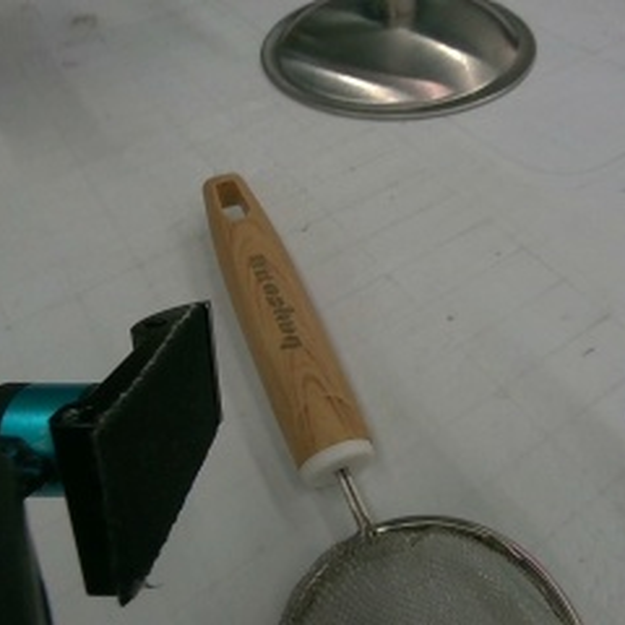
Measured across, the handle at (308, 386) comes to 2.2 cm.
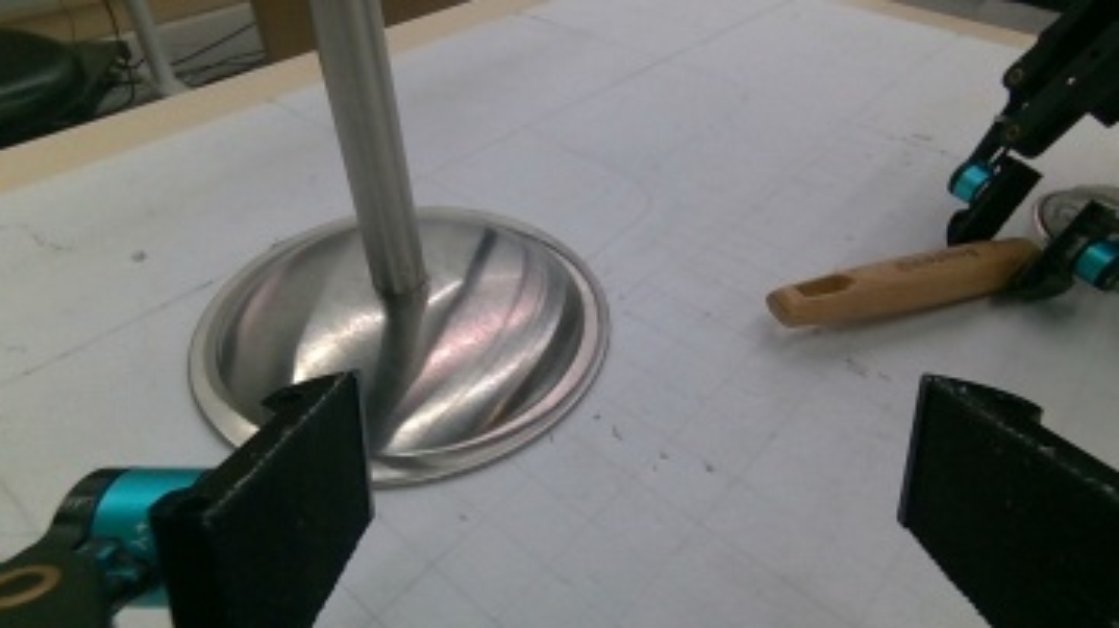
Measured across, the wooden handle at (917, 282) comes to 1.9 cm.
